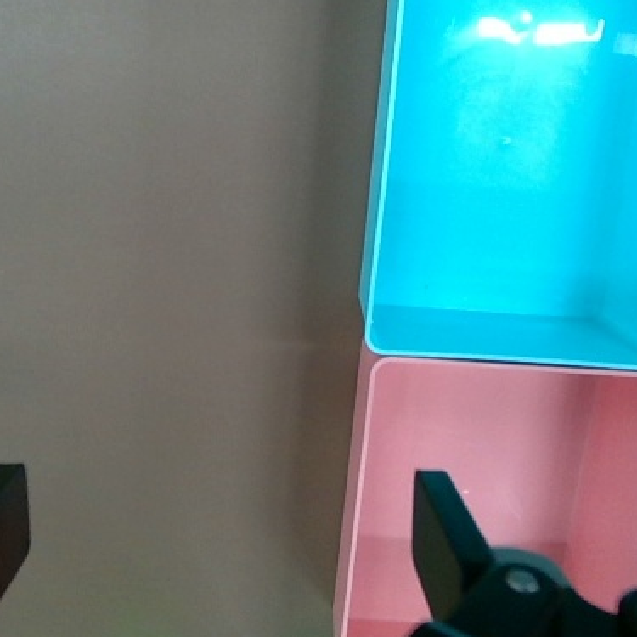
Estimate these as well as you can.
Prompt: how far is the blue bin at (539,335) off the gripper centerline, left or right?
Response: Right: 23.7 centimeters

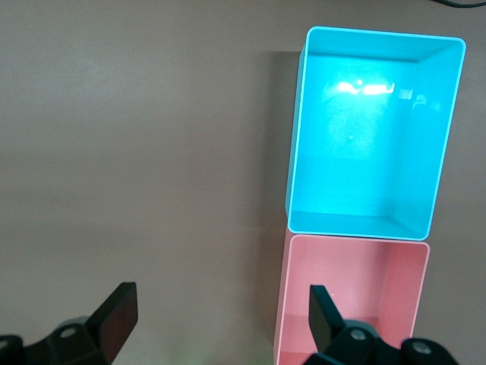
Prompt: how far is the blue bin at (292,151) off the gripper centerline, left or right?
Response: Right: 9.7 centimeters

